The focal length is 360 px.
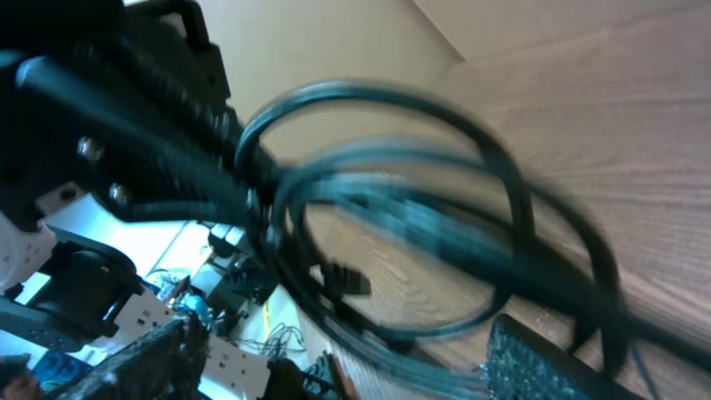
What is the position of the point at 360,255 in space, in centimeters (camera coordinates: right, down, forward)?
(1.8, 12.8, 81.6)

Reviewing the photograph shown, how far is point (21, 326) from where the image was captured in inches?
12.73

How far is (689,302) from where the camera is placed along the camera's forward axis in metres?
0.30

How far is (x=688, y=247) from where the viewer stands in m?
0.33

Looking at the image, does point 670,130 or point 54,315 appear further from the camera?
point 670,130

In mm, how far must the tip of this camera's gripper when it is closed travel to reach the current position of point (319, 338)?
698

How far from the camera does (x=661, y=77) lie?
45.5cm

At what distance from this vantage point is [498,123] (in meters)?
0.68

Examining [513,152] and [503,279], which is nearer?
[503,279]

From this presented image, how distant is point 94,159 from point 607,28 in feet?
2.45

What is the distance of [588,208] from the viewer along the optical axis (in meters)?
0.43

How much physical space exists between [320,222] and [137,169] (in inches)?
38.30

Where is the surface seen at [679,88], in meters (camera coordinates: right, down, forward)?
(0.389, -0.130, 0.426)

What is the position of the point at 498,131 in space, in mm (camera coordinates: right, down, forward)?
(270, -123, 668)

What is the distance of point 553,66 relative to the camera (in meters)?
0.65

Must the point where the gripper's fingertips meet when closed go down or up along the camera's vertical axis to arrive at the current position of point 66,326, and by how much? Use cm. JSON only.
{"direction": "down", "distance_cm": 8.1}

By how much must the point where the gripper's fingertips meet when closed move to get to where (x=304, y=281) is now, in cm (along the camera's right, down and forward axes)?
(-1.5, -0.9, 1.8)

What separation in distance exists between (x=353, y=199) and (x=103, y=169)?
93mm

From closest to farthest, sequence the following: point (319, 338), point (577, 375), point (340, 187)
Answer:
point (577, 375)
point (340, 187)
point (319, 338)

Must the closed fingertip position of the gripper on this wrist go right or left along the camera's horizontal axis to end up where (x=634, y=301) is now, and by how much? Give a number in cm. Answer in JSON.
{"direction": "right", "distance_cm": 26.3}

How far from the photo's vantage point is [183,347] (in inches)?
3.04

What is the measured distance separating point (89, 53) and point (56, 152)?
0.04m

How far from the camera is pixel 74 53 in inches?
4.25

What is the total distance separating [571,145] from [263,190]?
1.736ft

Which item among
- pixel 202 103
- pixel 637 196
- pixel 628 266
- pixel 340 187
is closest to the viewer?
pixel 340 187

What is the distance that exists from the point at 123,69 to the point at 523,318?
0.44 m

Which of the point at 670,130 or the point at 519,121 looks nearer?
the point at 670,130
